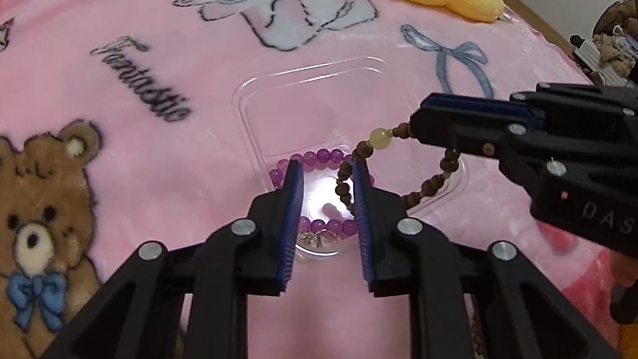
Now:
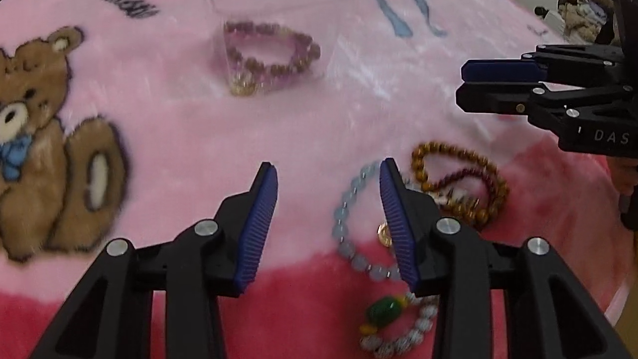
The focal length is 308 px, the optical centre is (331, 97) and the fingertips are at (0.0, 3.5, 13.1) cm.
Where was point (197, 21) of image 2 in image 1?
[241, 141]
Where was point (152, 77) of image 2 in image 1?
[196, 227]
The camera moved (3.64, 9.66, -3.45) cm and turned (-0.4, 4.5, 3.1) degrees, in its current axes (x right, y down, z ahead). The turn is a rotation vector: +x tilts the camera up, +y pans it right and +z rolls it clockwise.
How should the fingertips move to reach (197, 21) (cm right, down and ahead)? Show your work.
Match in image 1: (241, 141)
Lens distortion: too large to triangulate
Estimated depth ≈ 24.5 cm
Right of the camera ≈ -11.7 cm
Down from the camera ≈ -6.6 cm
From the fingertips = (right, down, depth) − fingertips = (-11.7, -6.6, 24.5) − (0.0, 3.5, 13.1) = (-11.7, -10.1, 11.4) cm
Between the fingers? no
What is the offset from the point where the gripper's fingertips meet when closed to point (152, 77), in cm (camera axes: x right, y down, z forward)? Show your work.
Match in image 1: (196, 227)
Lens distortion: too large to triangulate
Estimated depth ≈ 18.7 cm
Right of the camera ≈ -12.5 cm
Down from the camera ≈ -1.4 cm
From the fingertips = (right, down, depth) − fingertips = (-12.5, -1.4, 18.7) − (0.0, 3.5, 13.1) = (-12.5, -4.9, 5.6) cm
Between the fingers? no
